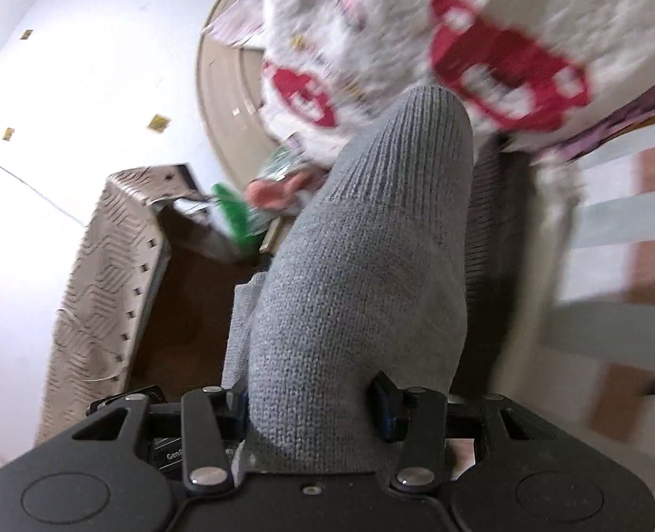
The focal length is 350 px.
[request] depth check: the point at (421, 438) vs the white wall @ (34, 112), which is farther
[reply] the white wall @ (34, 112)
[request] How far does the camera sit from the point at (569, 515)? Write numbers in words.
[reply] four centimetres
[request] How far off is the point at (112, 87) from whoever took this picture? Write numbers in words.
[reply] one hundred twenty-six centimetres
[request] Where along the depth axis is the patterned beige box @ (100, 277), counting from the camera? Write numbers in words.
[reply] sixty-nine centimetres
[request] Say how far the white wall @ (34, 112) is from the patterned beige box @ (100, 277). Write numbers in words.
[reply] one hundred twenty-three centimetres
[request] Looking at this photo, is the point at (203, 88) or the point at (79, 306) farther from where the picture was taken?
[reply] the point at (203, 88)
